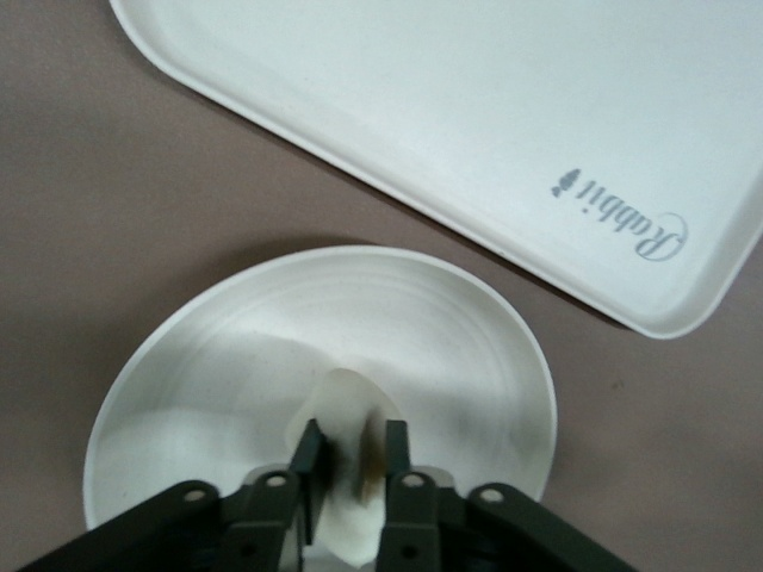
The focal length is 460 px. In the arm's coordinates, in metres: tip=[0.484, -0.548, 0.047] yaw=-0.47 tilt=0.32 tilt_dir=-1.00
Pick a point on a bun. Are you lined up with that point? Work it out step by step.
Bun: pixel (346, 400)
Where the gripper would land: (356, 465)
Error right in the image ≈ -0.002 m
Error up in the image ≈ 0.025 m
Image right, in the arm's axes = (cos(yaw), sin(yaw)) = (cos(-0.47), sin(-0.47)) = (0.892, -0.453)
Image up, in the arm's axes = (-sin(yaw), cos(yaw)) = (0.453, 0.892)
Move = error right × image right + error up × image up = -0.002 × (0.892, -0.453) + 0.025 × (0.453, 0.892) = (0.010, 0.023) m
Goal = tip + move = (0.484, -0.548) + (0.010, 0.023) = (0.494, -0.525) m
Distance to move = √(0.010² + 0.023²) = 0.025 m
Lined up (within 0.02 m)? 0.025 ≥ 0.02, so no
